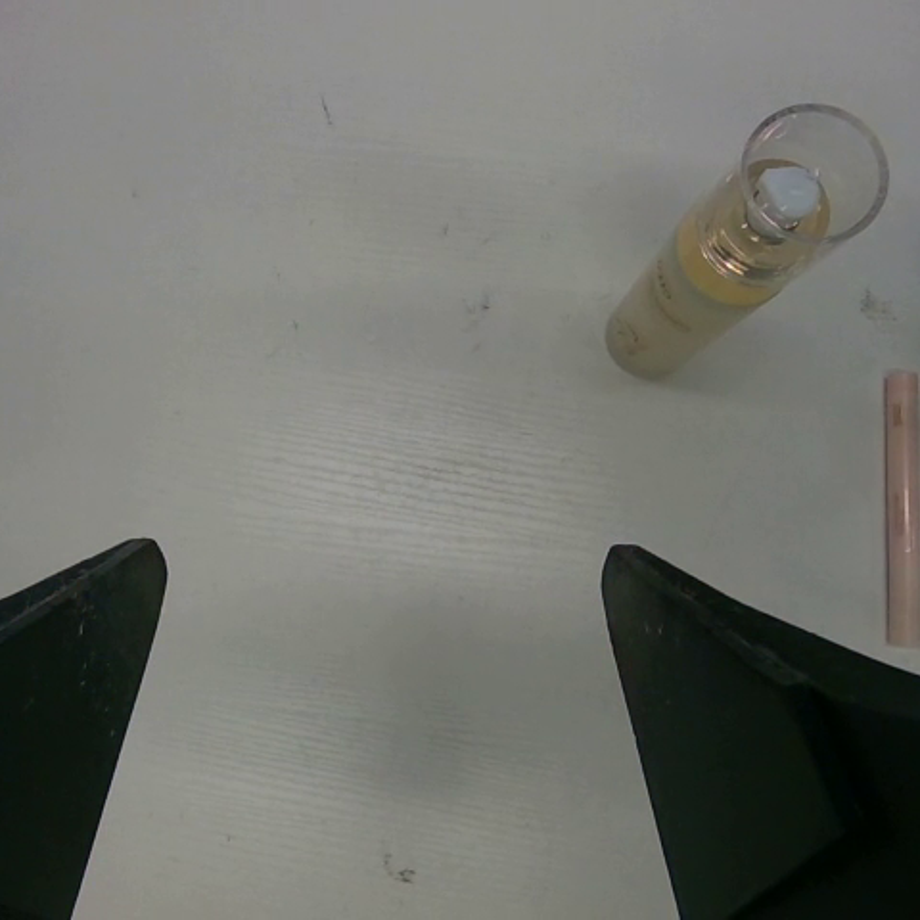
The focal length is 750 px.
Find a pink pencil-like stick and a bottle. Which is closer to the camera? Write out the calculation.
Pink pencil-like stick: pixel (901, 382), depth ≈ 35.8 cm
Bottle: pixel (807, 186), depth ≈ 21.3 cm
Depths: 21.3 < 35.8
Answer: bottle
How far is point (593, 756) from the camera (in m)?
0.347
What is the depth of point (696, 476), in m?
0.360
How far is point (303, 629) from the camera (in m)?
0.358
